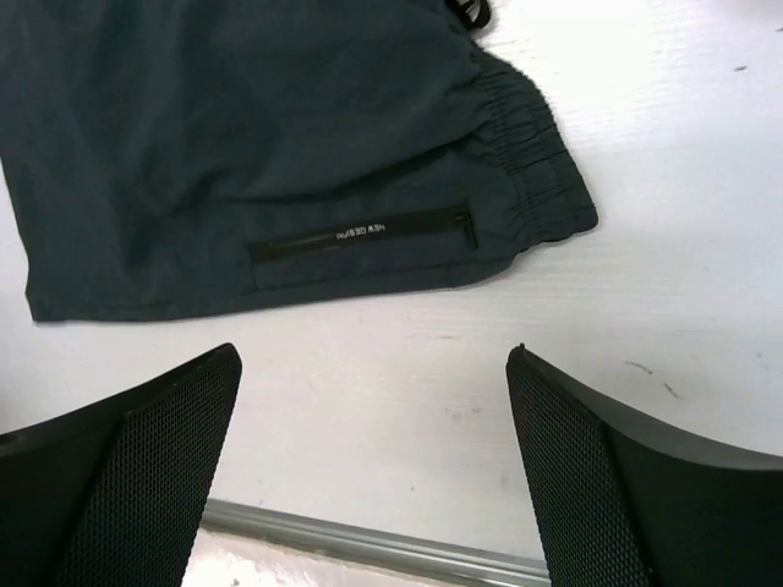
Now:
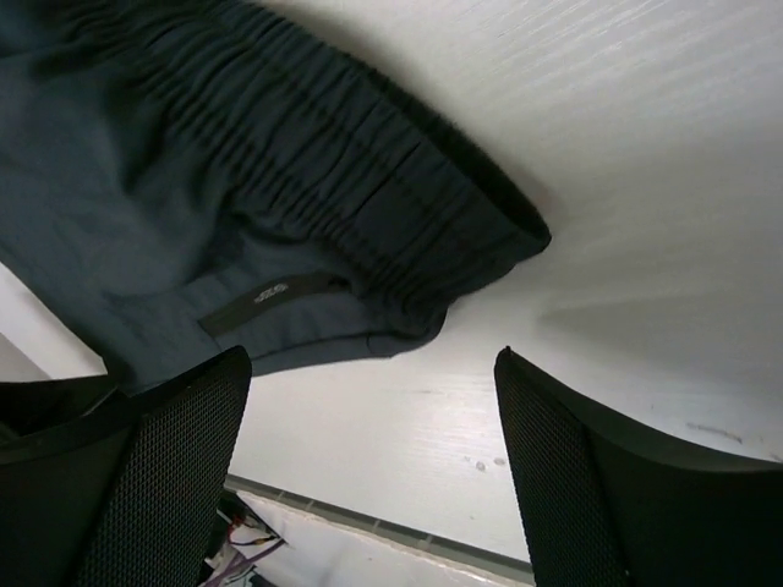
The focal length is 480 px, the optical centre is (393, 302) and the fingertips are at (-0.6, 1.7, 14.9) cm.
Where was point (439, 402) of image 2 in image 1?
[454, 347]
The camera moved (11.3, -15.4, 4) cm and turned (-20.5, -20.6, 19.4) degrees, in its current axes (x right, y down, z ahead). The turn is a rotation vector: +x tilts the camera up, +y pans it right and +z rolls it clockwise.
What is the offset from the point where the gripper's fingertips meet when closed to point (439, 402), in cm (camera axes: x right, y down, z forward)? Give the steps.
Same point in image 1: (454, 347)
Lens distortion: small
Without the rotation = (454, 347) rotated by (20.5, 20.6, -19.4) degrees = (634, 107)
Shift in y = 107 − 402 = -295 px
Pixels from centre = 107 − 302 = -195 px
Depth = (focal length × move down − pixels from centre × move ahead) / shift = (480 × (-15.4) − (-195) × 4) / (-295) = (-7392 − (-780)) / (-295) = -6612 / (-295) = 22.4 cm
Right of the camera = (x − centre x) × depth / focal length = (439 − 393) × 22.4 / 480 = 2.1 cm
Down from the camera = (y − centre y) × depth / focal length = (402 − 302) × 22.4 / 480 = 4.7 cm
From the fingertips = (right, down, depth) − fingertips = (2.1, 4.7, 22.4) − (-0.6, 1.7, 14.9) = (2.7, 3.0, 7.5) cm
Between the fingers? no
